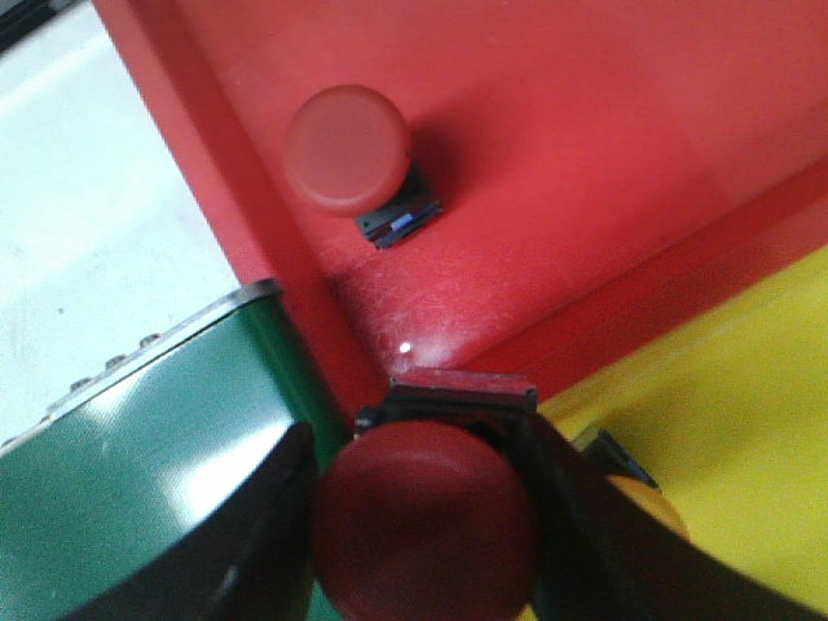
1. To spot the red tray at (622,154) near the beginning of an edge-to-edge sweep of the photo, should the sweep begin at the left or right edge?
right
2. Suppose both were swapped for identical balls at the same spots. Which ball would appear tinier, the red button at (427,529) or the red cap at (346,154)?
the red cap
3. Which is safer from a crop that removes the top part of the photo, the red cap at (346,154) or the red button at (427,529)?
the red button
